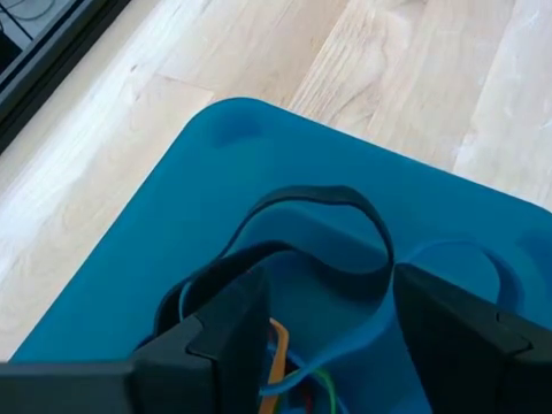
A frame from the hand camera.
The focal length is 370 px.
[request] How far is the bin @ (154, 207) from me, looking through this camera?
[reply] 0.192 m
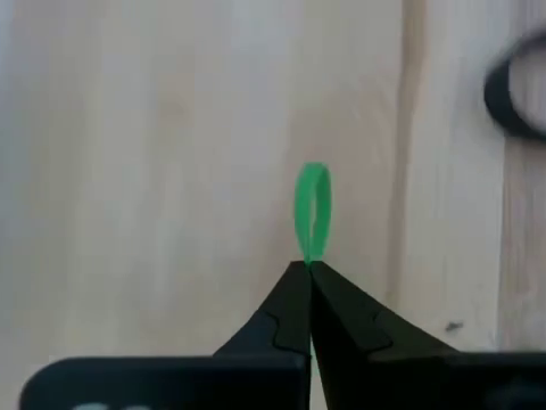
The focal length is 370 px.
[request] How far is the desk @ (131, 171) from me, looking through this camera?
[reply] 0.162 m
